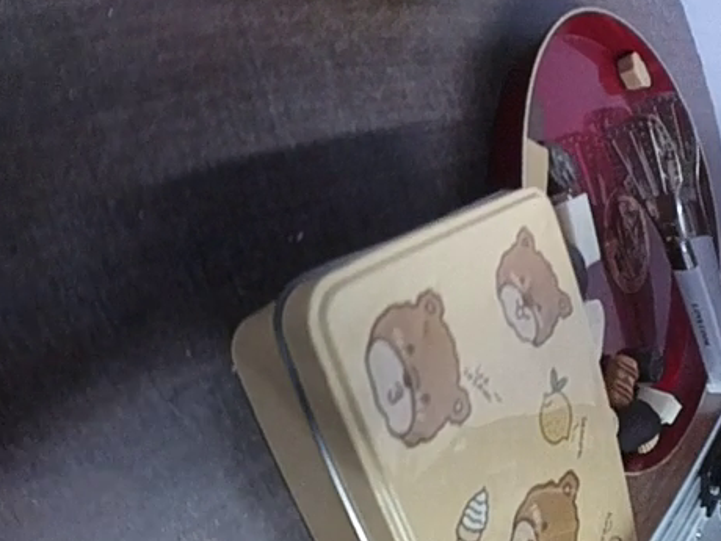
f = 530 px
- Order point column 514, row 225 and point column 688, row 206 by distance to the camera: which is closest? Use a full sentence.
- Of point column 514, row 225 and point column 688, row 206, the camera is closer to point column 514, row 225.
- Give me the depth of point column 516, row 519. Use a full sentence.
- Point column 516, row 519 has a depth from the camera of 15.4 centimetres.
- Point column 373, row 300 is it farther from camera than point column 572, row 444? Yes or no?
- no
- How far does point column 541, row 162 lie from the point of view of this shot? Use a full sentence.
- The depth of point column 541, row 162 is 23.4 centimetres.
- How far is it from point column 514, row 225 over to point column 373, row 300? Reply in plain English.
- Straight-line distance, point column 514, row 225 to point column 373, row 300: 6.6 centimetres.
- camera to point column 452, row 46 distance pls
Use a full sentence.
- The camera is separated from point column 452, row 46 by 23.6 centimetres.
